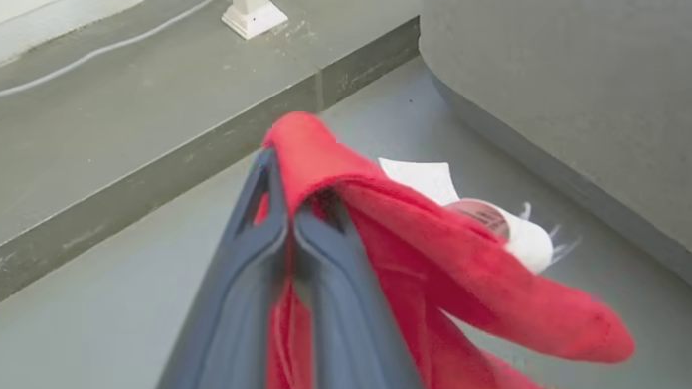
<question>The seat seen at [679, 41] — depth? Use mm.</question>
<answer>Around 338 mm.</answer>
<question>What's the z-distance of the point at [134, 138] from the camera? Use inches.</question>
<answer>Around 21.1 in.</answer>
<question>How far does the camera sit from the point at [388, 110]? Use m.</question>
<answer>Around 0.661 m.</answer>
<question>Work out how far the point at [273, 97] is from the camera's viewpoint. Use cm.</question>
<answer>Around 57.8 cm.</answer>
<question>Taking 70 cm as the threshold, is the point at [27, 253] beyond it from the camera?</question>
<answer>No.</answer>
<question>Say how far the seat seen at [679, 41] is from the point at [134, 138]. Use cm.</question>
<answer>Around 50.6 cm.</answer>
